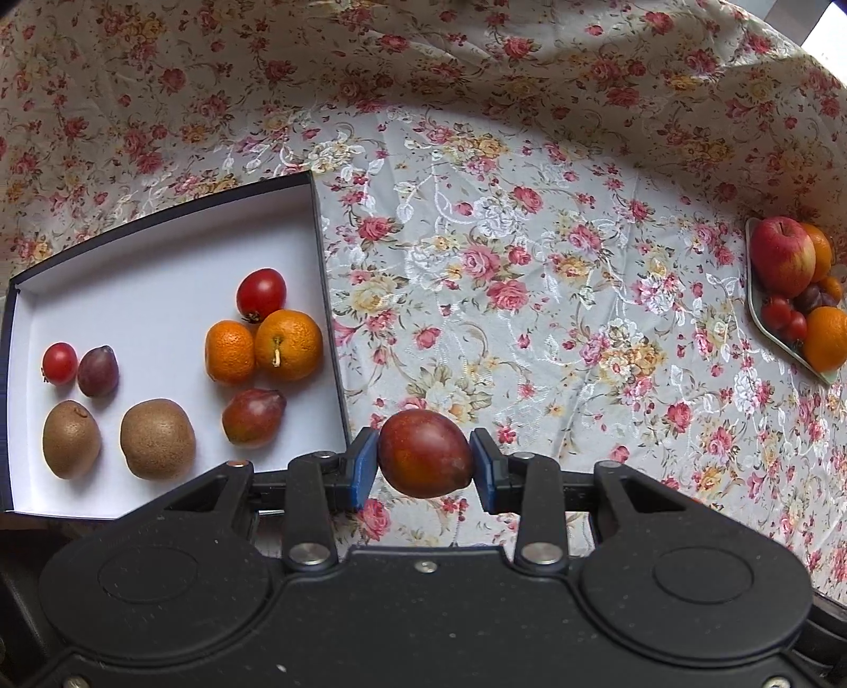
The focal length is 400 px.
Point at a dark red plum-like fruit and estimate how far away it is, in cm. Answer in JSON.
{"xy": [426, 453], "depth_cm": 13.4}
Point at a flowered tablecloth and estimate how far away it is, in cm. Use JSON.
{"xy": [529, 317], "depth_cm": 26.8}
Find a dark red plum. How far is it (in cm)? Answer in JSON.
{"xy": [253, 416], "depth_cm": 20.8}
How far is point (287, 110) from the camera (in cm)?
31.7
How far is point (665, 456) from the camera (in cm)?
24.4
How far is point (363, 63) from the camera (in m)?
0.301
